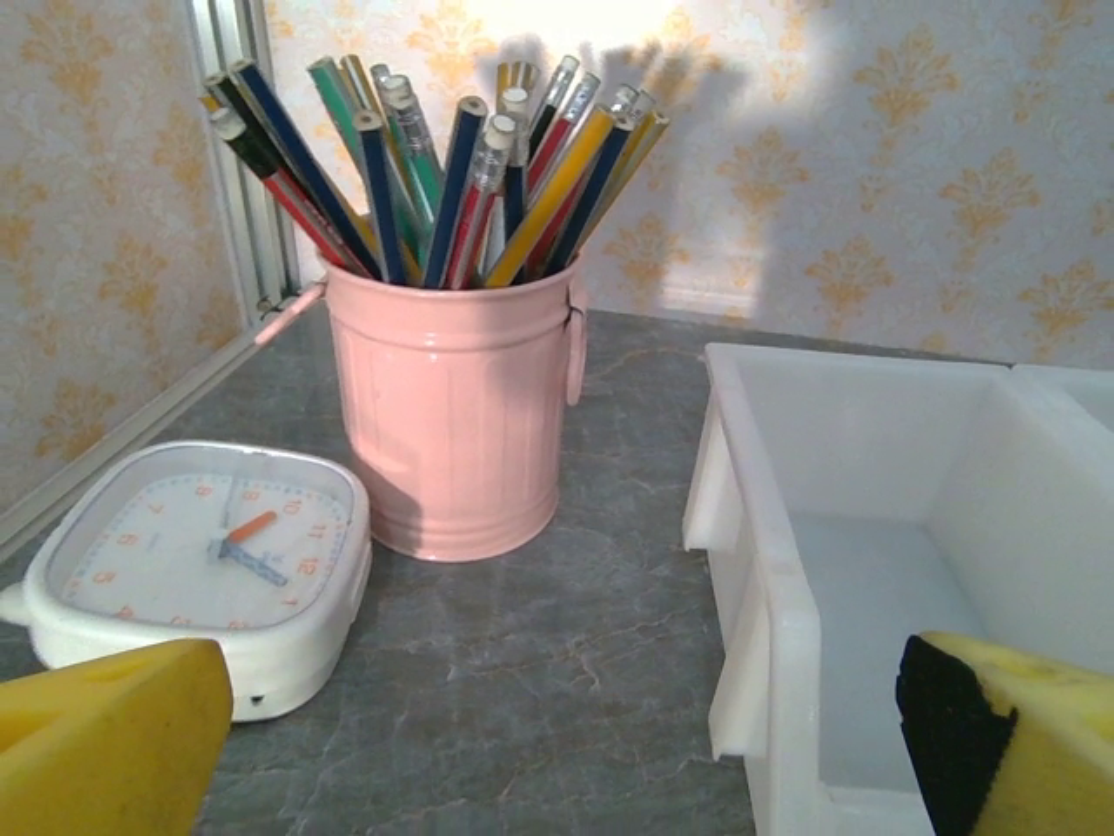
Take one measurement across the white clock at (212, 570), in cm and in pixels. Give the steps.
Actual size: about 9.5 cm
Edge pixels: (58, 526), (357, 613)
Size in the image = sqrt((357 - 58)^2 + (613 - 526)^2) = 311 px
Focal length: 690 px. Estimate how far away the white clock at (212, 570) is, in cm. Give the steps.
Distance from the camera = focal length * actual size / size in the image = 690 * 9.5 / 311 = 21.1 cm
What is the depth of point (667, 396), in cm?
39.2
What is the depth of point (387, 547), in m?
0.28
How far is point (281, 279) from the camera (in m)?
0.53
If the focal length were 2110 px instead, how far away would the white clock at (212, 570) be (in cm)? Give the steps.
Distance from the camera = focal length * actual size / size in the image = 2110 * 9.5 / 311 = 64.5 cm
